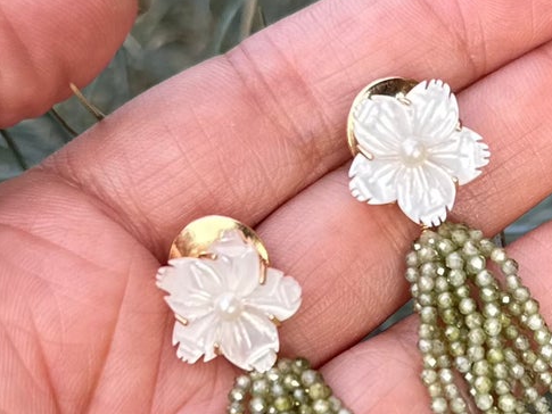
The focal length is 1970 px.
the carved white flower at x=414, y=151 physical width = 1.6 centimeters
